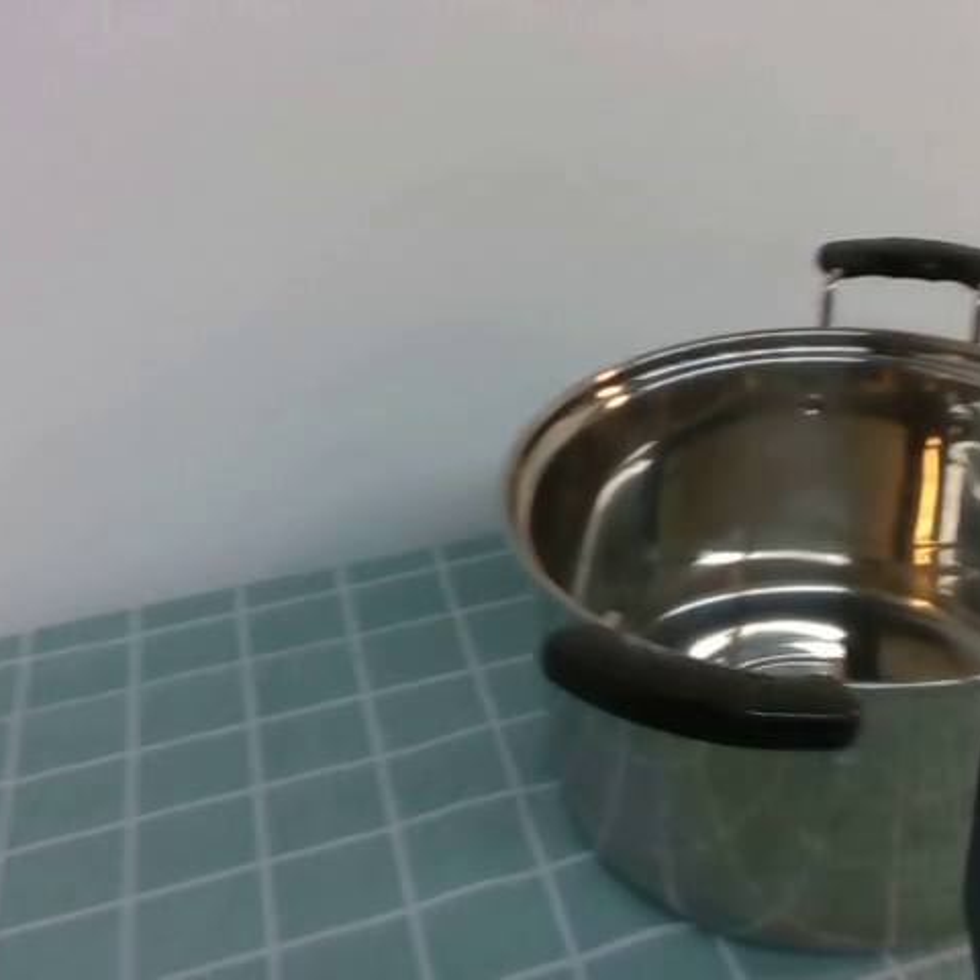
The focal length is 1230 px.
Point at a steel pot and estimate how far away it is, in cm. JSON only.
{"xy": [844, 509], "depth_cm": 56.6}
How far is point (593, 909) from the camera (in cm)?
45.1
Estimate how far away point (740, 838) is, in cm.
39.9
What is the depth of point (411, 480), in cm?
65.0
